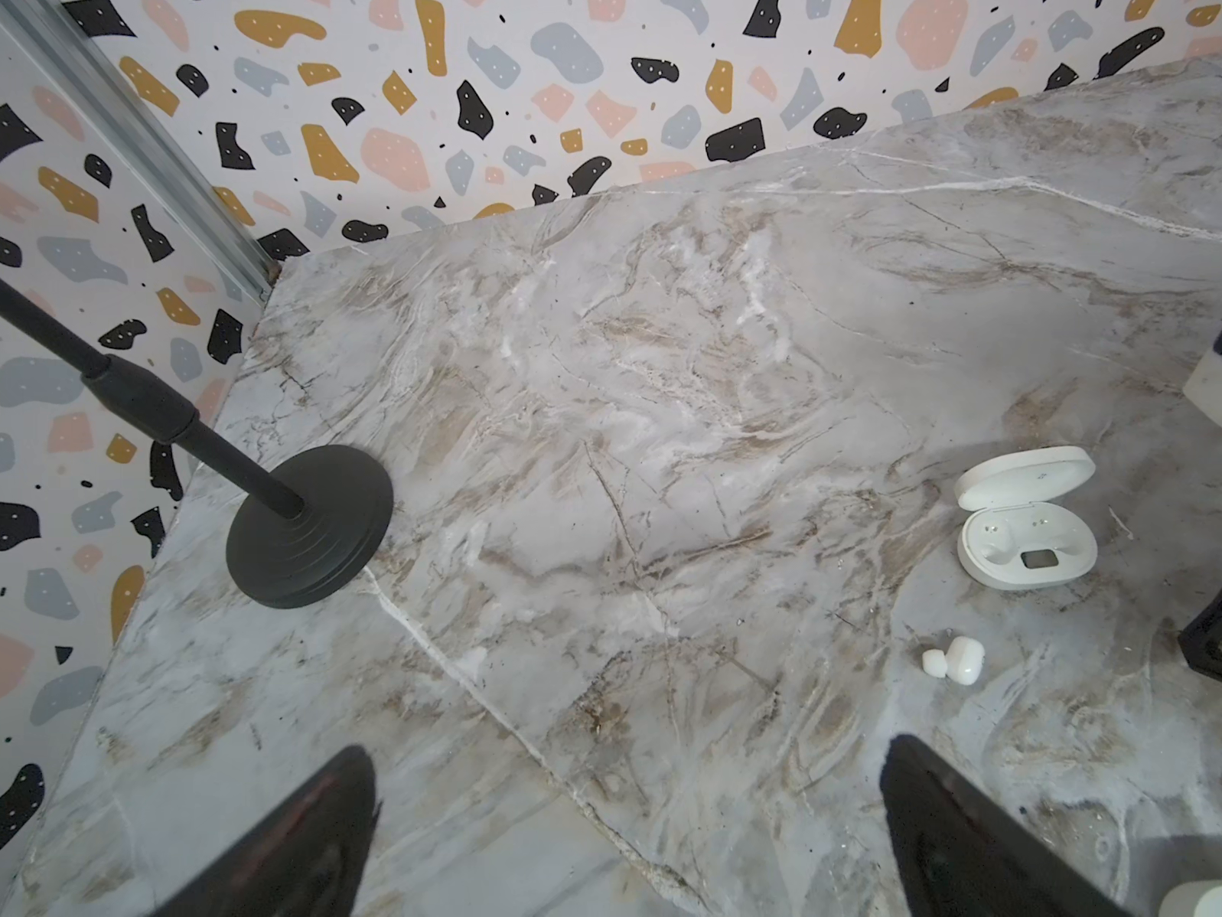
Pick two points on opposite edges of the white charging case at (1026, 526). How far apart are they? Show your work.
Real size ~ 6.3 cm
Edges: (1023, 452), (1030, 588)
Apparent size = sqrt((1030 - 1023)**2 + (588 - 452)**2) = 136 px
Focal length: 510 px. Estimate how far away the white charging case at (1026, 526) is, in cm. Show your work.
Depth = focal length * real size / apparent size = 510 * 6.3 / 136 = 23.6 cm
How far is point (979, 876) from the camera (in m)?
0.068
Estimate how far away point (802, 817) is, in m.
0.234
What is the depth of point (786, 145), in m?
0.517
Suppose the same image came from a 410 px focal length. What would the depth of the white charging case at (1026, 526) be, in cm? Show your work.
Depth = focal length * real size / apparent size = 410 * 6.3 / 136 = 19.0 cm
